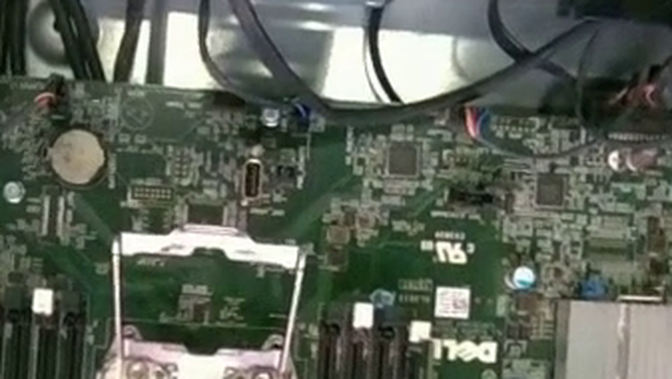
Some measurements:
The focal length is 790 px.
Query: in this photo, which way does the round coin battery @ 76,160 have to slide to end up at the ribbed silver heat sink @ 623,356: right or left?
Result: right
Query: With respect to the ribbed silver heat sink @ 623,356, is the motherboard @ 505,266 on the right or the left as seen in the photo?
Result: left
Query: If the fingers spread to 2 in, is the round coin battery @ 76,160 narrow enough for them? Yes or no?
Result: Yes.
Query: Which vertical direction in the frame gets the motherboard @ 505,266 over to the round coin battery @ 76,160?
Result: up
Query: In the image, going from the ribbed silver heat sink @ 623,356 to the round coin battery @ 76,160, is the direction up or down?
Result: up
